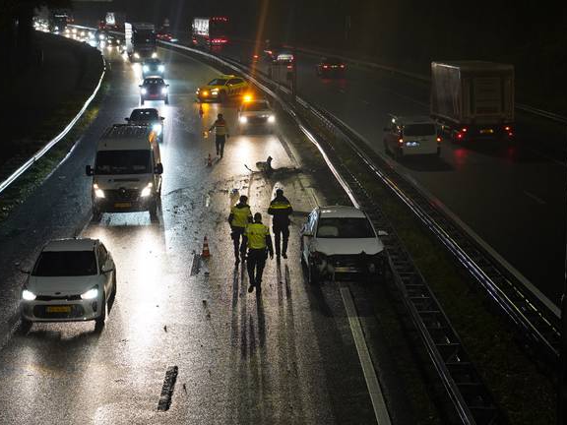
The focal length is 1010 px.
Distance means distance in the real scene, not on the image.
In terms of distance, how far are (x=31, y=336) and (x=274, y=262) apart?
7207 millimetres

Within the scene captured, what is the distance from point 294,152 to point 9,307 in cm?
2370

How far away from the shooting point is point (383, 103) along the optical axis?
63952mm

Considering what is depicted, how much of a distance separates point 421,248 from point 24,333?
33.7 feet

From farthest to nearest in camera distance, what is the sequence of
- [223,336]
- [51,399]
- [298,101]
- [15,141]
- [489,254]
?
[298,101] → [15,141] → [489,254] → [223,336] → [51,399]

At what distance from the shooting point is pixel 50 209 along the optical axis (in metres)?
31.7

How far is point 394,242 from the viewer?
23.9 metres

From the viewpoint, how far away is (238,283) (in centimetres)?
2243

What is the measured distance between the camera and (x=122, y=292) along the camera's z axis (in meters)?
22.0

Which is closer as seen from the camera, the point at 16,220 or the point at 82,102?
the point at 16,220

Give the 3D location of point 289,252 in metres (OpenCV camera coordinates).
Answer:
(0.16, 1.01, 25.60)

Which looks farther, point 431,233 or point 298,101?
point 298,101

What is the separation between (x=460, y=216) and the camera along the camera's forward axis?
30.1 m

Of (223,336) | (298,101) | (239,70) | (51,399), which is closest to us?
(51,399)

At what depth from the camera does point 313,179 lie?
3658 centimetres

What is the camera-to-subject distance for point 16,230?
93.9 ft

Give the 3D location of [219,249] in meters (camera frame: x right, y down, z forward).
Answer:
(-1.65, 0.94, 25.94)

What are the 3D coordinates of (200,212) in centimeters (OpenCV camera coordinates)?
(-253, -1, 3088)

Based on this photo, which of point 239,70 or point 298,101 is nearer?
point 298,101

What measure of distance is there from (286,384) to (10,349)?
5.29 metres

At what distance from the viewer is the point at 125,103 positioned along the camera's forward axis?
63610mm

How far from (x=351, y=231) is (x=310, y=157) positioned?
19376mm

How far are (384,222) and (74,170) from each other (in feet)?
54.8
